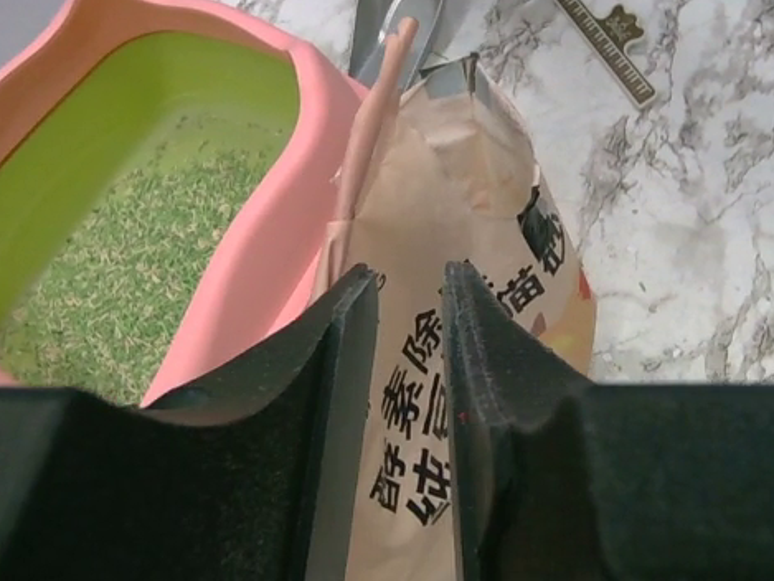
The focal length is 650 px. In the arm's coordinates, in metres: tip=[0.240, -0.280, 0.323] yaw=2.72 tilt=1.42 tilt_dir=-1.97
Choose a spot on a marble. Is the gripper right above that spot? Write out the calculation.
Marble: at (733, 212)
Going straight down, the gripper lands at: (494, 475)
Error right in the picture ≈ 0.185 m
Error up in the picture ≈ 0.174 m
Picture right, in the arm's axes = (cos(yaw), sin(yaw)) = (cos(2.72), sin(2.72)) = (-0.912, 0.409)
Picture up, in the arm's axes = (-sin(yaw), cos(yaw)) = (-0.409, -0.912)
Move = error right · picture right + error up · picture up = 0.185 · (-0.912, 0.409) + 0.174 · (-0.409, -0.912) = (-0.240, -0.083) m
Target = tip + move = (0.240, -0.280) + (-0.240, -0.083) = (0.000, -0.363) m
Distance to move = √((-0.240)² + (-0.083)²) = 0.254 m
Lined up (within 0.02 m)? 0.254 ≥ 0.02, so no
